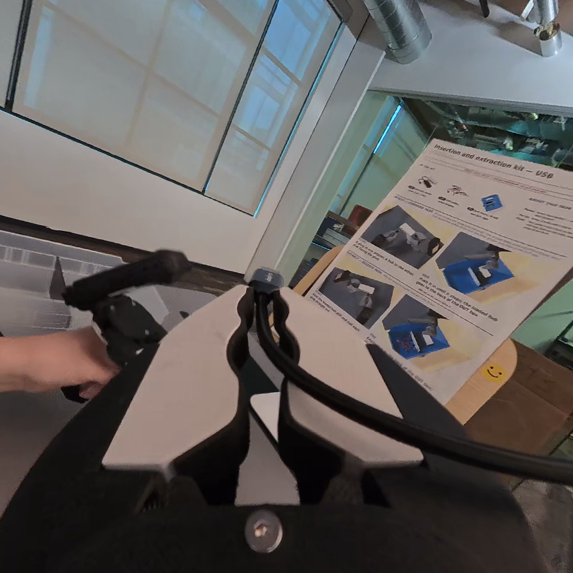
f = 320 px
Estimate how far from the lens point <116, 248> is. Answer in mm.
2899 mm
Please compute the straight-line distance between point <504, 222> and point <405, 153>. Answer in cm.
502.1 cm
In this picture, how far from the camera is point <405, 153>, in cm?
492.9 cm
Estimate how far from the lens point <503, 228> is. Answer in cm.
46.5 cm
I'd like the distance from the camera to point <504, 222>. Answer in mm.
467 mm
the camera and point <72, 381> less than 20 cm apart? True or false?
false
